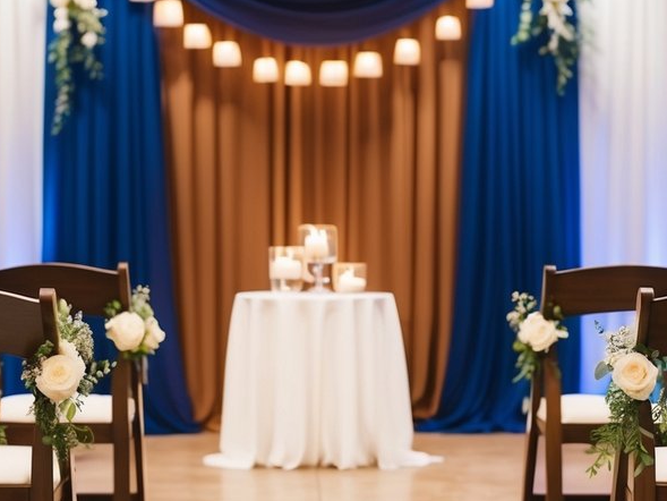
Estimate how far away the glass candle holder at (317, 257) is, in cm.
682.8
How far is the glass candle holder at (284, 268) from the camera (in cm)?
678.9
